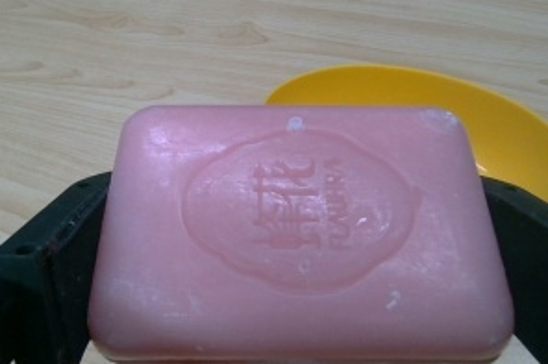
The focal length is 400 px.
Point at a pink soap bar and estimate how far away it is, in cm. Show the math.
Position in the image: (300, 235)
Edges: (102, 233), (491, 233)
Size in pixels = 491 - 102 = 389 px
Real size: about 7.0 cm
Depth = focal length * real size / size in pixels = 400 * 7.0 / 389 = 7.2 cm
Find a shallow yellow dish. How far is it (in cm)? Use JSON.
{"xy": [504, 132], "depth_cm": 17.1}
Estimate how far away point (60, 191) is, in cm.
24.2
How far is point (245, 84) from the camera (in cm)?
26.7
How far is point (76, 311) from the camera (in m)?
0.070
